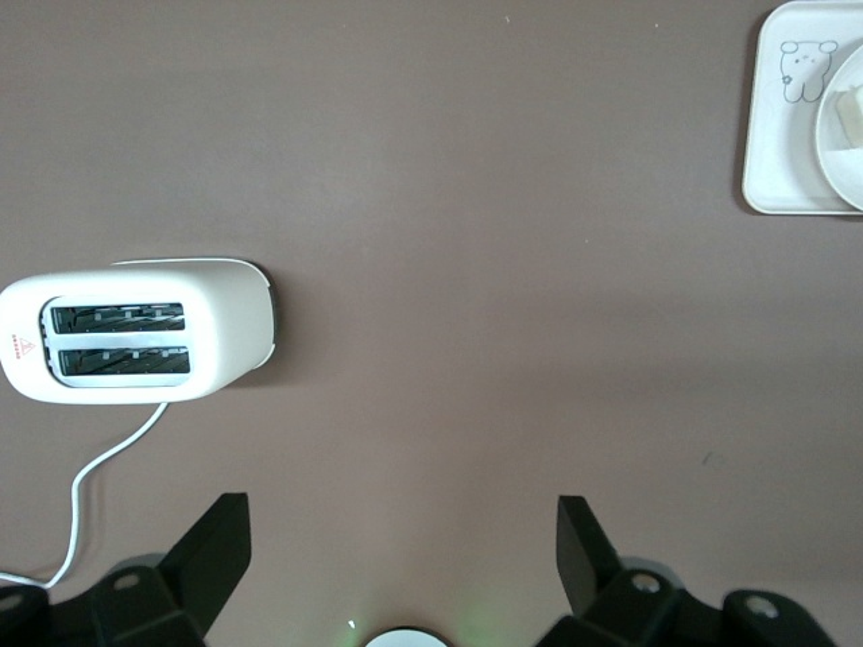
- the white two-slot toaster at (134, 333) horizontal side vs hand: left
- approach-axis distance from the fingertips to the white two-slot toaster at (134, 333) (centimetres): 35
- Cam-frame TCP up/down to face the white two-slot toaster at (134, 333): up
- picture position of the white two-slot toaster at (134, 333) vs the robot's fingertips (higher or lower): higher
